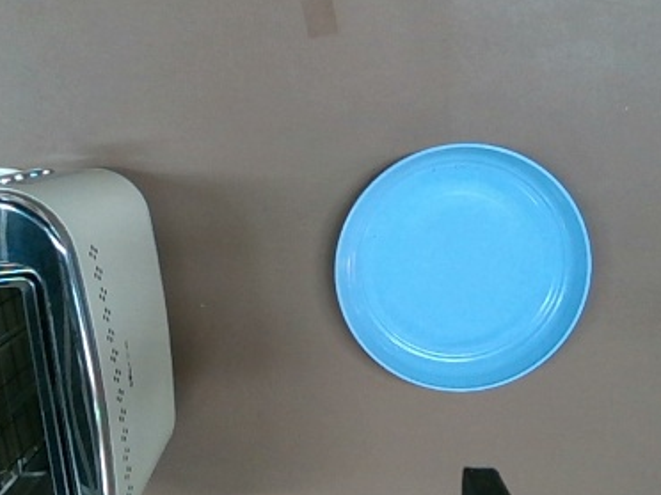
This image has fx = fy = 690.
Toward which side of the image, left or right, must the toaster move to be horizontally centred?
right
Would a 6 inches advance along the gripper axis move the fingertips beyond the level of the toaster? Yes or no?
no
